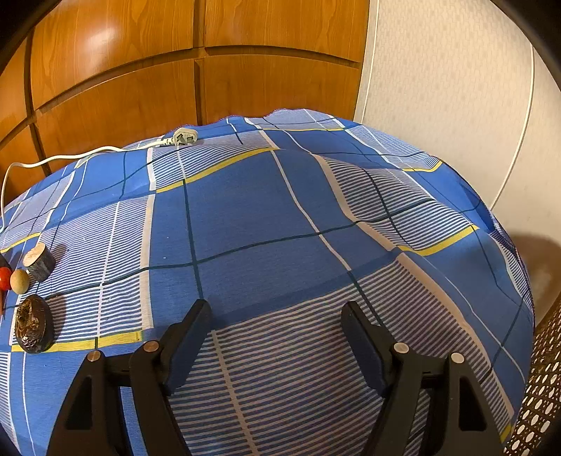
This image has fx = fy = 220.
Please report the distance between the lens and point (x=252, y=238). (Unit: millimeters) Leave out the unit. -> 156
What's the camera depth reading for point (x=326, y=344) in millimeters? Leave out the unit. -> 104
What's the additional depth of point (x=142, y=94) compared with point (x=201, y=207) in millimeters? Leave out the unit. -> 89
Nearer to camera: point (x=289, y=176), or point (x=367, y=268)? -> point (x=367, y=268)
